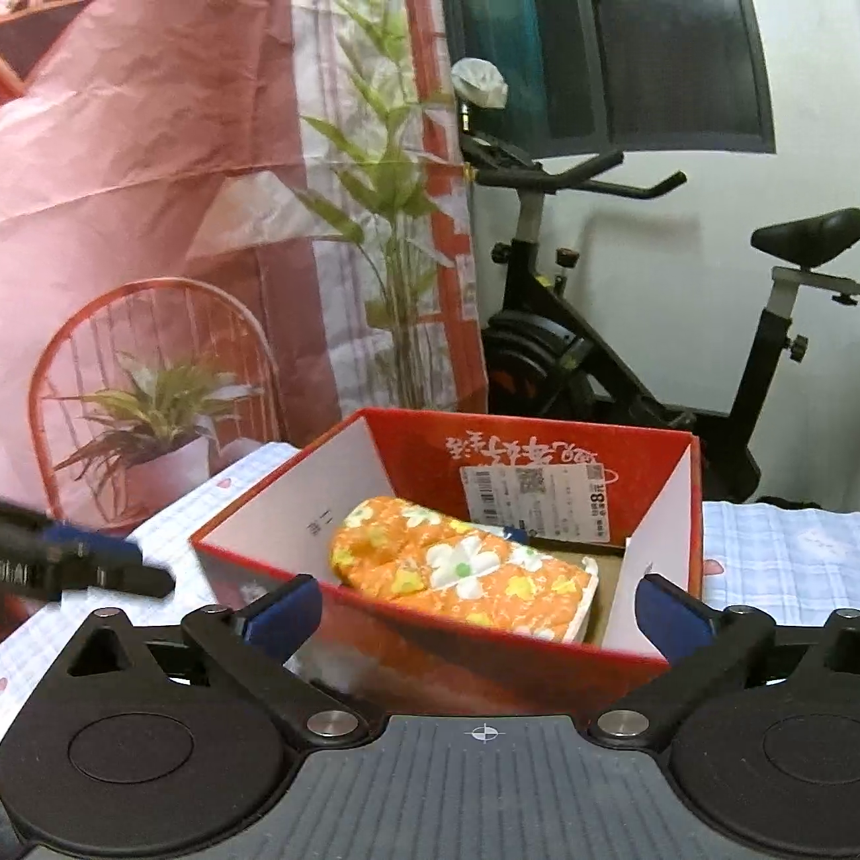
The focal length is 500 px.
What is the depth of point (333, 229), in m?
0.75
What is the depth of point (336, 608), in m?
0.24
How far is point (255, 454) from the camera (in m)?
0.71
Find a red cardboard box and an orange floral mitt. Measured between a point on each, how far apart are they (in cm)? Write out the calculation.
Red cardboard box: pixel (621, 491), depth ≈ 39.6 cm
Orange floral mitt: pixel (397, 550), depth ≈ 36.9 cm
Offset across the image ≈ 18.4 cm
Depth offset = 39.6 - 36.9 = 2.7 cm
Total distance = sqrt(offset across the image^2 + depth offset^2) = sqrt(18.4^2 + 2.7^2) = 18.6 cm
